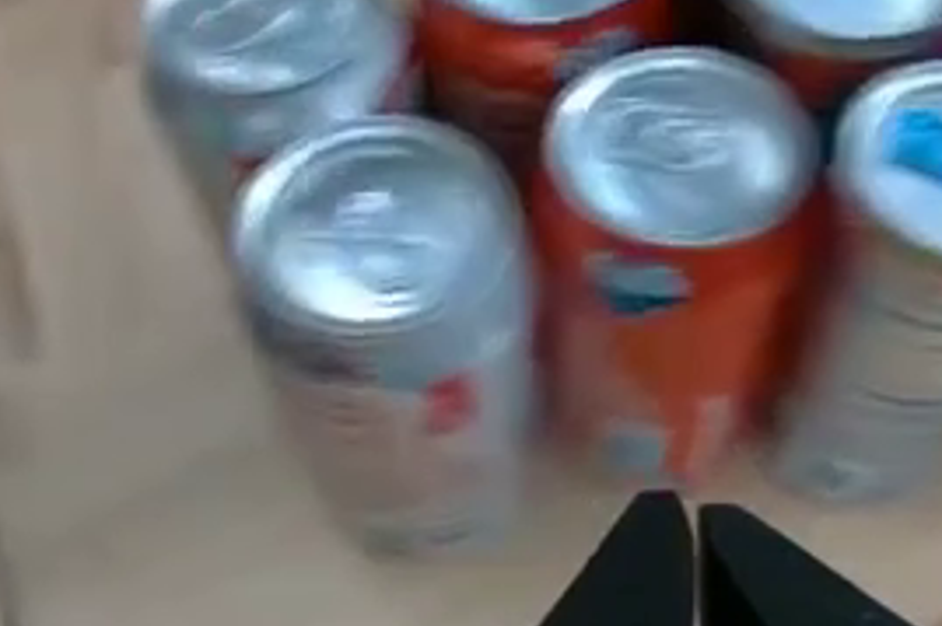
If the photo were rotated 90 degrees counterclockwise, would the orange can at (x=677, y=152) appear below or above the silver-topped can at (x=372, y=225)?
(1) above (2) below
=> (1) above
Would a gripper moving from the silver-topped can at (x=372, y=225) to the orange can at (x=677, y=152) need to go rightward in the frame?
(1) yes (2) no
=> (1) yes
